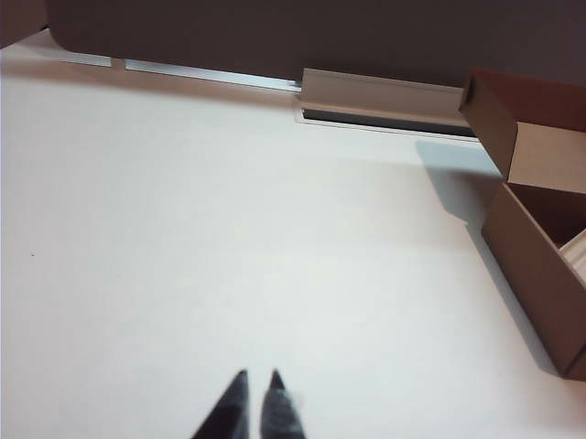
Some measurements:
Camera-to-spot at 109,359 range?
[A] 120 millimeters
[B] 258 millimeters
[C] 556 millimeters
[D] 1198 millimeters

[B] 258 millimeters

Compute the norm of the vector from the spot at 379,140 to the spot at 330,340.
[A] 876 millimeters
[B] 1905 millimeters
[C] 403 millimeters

[C] 403 millimeters

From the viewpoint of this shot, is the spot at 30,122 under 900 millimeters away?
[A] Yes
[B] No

[A] Yes

